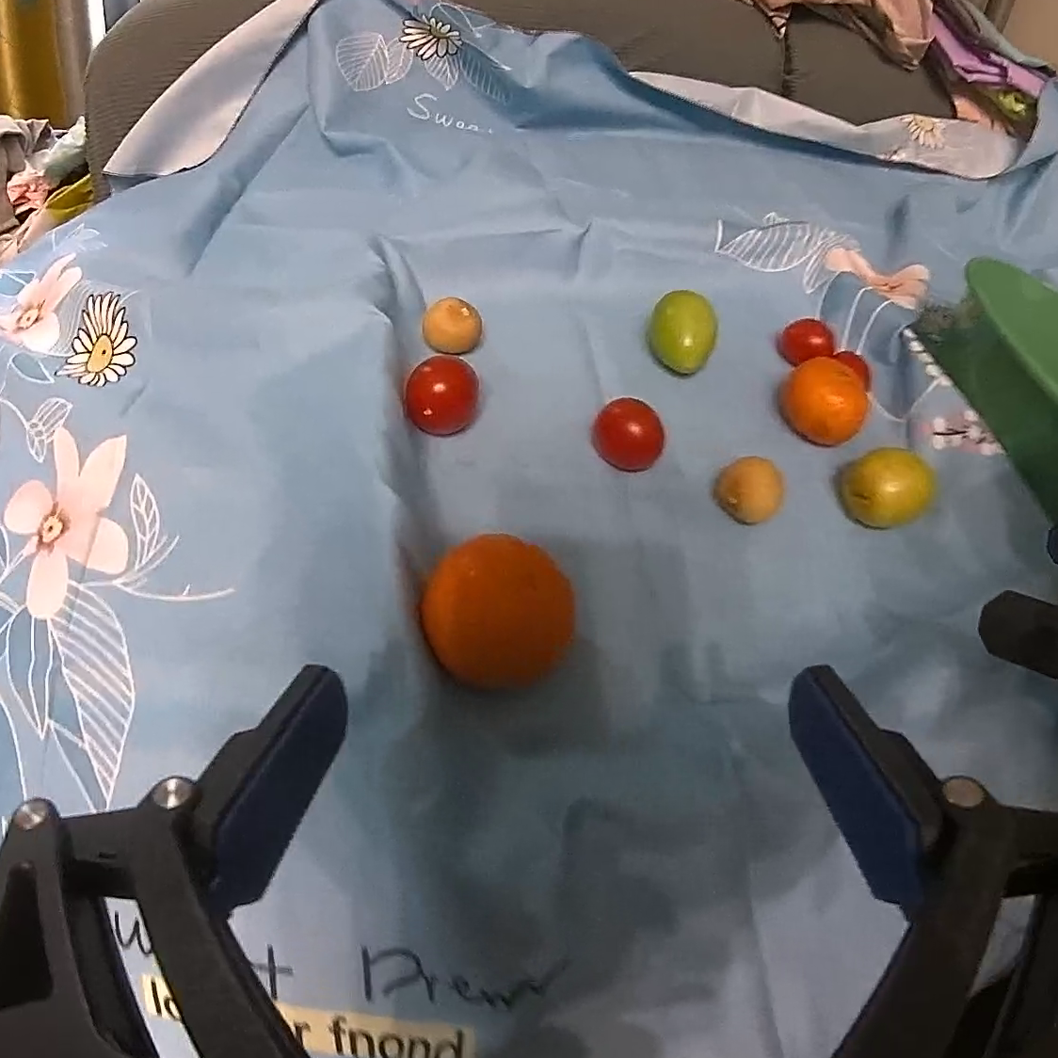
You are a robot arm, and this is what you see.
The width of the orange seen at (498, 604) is 43 millimetres.
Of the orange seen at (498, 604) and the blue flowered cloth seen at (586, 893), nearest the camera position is the blue flowered cloth.
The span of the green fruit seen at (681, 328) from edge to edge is 33 millimetres.
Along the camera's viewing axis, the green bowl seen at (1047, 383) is 195 millimetres out.
